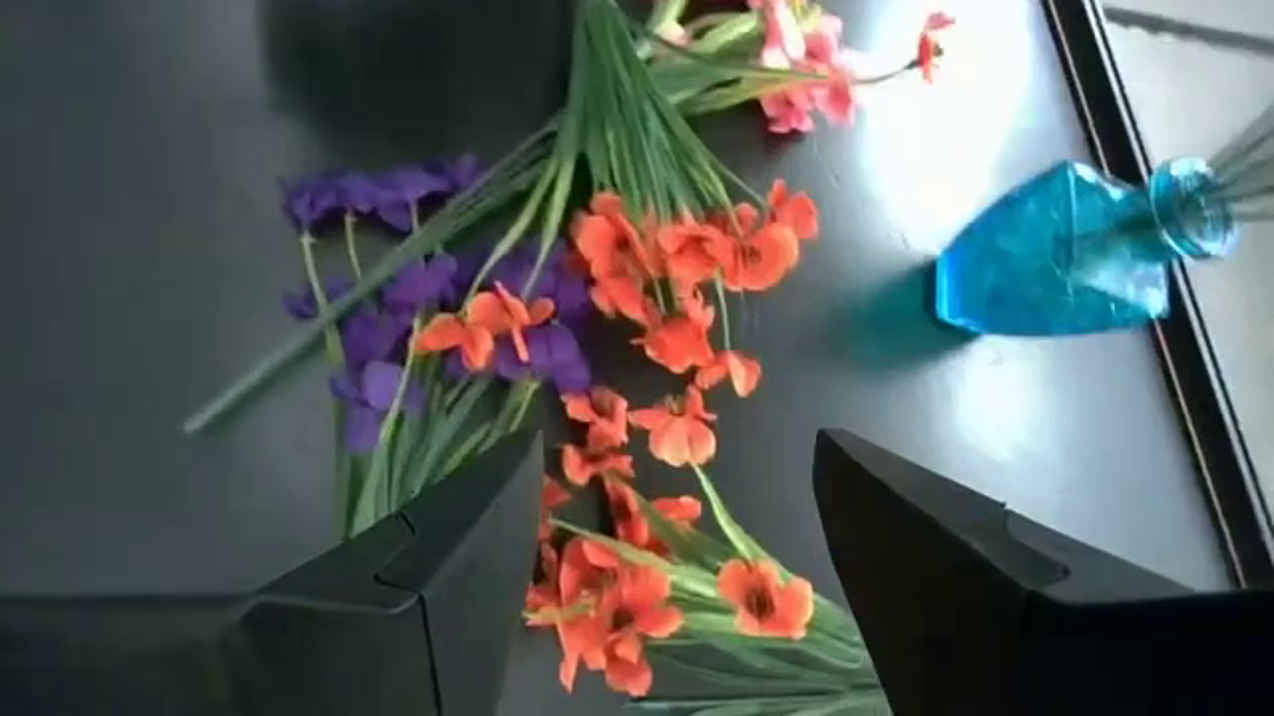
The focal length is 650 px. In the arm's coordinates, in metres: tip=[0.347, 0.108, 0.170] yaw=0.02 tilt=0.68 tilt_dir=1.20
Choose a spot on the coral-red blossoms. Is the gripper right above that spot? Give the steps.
Coral-red blossoms: at (667, 428)
Spot straight below the gripper: (538, 502)
Offset right in the image ≈ 0.038 m
Offset up in the image ≈ 0.025 m
Image right, in the arm's axes = (cos(yaw), sin(yaw)) = (cos(0.02), sin(0.02)) = (1.000, 0.020)
Image up, in the arm's axes = (-sin(yaw), cos(yaw)) = (-0.020, 1.000)
Move = offset right · image right + offset up · image up = 0.038 · (1.000, 0.020) + 0.025 · (-0.020, 1.000) = (0.037, 0.026) m
New position = tip + move = (0.347, 0.108) + (0.037, 0.026) = (0.384, 0.134) m
Distance to move = √(0.037² + 0.026²) = 0.045 m
Lined up (within 0.02 m)? 0.045 ≥ 0.02, so no
